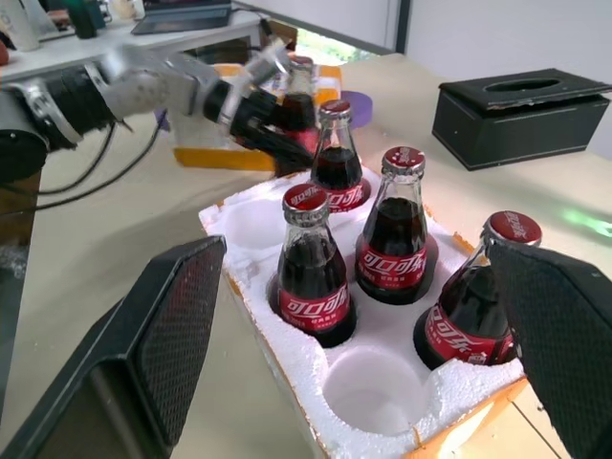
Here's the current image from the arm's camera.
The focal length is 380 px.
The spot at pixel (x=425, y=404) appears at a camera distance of 22.8 cm.
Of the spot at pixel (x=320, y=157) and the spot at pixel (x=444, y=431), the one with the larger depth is the spot at pixel (x=320, y=157).
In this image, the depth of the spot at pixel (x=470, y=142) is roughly 52.9 cm.
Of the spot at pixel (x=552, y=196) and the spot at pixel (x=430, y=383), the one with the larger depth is the spot at pixel (x=552, y=196).
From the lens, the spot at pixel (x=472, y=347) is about 22.5 cm away.
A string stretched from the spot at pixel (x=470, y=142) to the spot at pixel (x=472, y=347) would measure 38.5 cm.
